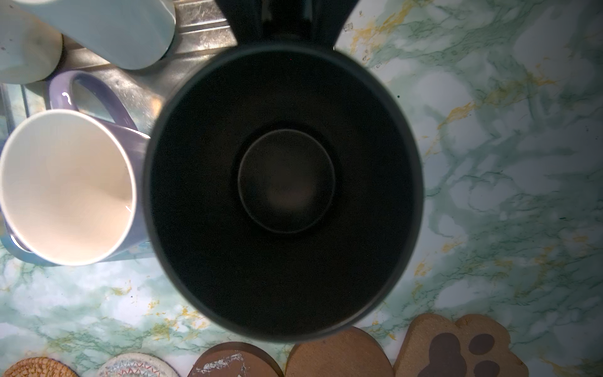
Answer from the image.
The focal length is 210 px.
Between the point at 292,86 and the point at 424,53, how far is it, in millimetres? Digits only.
183
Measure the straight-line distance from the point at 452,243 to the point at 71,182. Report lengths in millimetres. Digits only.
332
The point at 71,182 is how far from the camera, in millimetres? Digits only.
160
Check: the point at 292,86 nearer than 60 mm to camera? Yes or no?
no
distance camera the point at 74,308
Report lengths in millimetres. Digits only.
229
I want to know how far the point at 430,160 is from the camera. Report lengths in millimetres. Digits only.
200
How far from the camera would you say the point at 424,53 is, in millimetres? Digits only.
192
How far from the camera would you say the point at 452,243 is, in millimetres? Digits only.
205
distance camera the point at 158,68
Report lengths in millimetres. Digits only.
203
